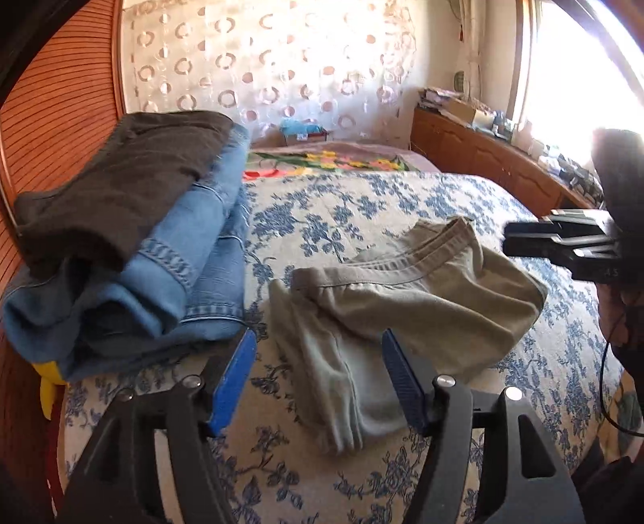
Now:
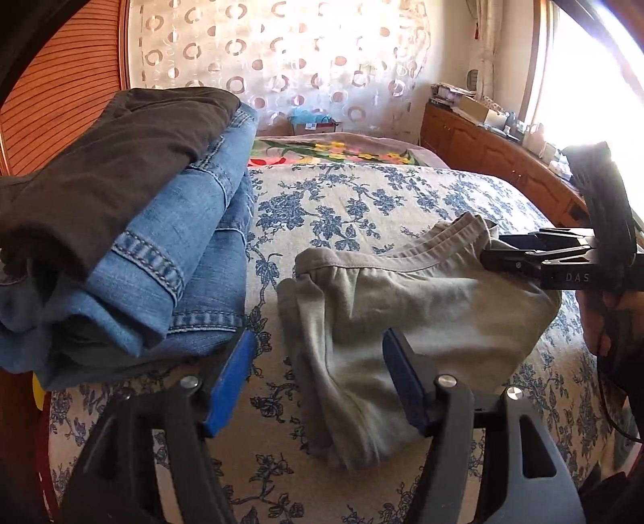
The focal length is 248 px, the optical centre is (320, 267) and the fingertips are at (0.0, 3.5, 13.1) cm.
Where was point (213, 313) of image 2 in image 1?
[218, 305]
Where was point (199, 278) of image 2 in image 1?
[205, 277]
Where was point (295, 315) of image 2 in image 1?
[290, 314]
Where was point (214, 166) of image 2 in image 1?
[215, 184]
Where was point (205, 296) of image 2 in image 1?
[210, 291]
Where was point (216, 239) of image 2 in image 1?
[218, 245]
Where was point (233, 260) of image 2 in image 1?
[233, 263]
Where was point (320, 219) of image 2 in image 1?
[308, 225]
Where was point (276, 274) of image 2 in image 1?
[271, 274]
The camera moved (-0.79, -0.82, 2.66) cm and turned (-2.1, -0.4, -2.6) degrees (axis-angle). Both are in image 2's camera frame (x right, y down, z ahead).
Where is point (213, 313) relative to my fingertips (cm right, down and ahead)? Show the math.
In image 1: (218, 305)
Lens distortion: small
Corrected for the turn = (218, 305) rotated by (2.1, 0.4, 2.6) degrees = (219, 291)
Parallax in y = 291 - 313 = -22 px
Pixels from centre = 291 - 267 = 24 px
Depth = (focal length · move down - pixels from centre · move ahead) / parallax = (248 · (-0.82) - 24 · 2.66) / (-22) = (-203.36 - 63.84) / (-22) = -267.2 / (-22) = 12.1 cm
Right of the camera ≈ -5.7 cm
Down from the camera ≈ 2.4 cm
From the fingertips = (right, down, depth) - fingertips = (-5.7, 2.4, 12.1) - (0.0, 3.5, 13.1) = (-5.7, -1.1, -1.0) cm
If I closed now, would that point be between the fingertips? no
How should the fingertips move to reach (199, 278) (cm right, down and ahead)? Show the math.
In image 1: (205, 277)
Lens distortion: small
Corrected for the turn = (205, 277) rotated by (2.1, 0.4, 2.6) degrees = (207, 263)
Parallax in y = 263 - 278 = -15 px
Pixels from centre = 263 - 267 = -4 px
Depth = (focal length · move down - pixels from centre · move ahead) / parallax = (248 · (-0.82) - (-4) · 2.66) / (-15) = (-203.36 - (-10.64)) / (-15) = -192.72 / (-15) = 12.8 cm
Right of the camera ≈ -6.9 cm
Down from the camera ≈ 0.6 cm
From the fingertips = (right, down, depth) - fingertips = (-6.9, 0.6, 12.8) - (0.0, 3.5, 13.1) = (-6.9, -2.9, -0.3) cm
If I closed now, would that point be between the fingertips? no
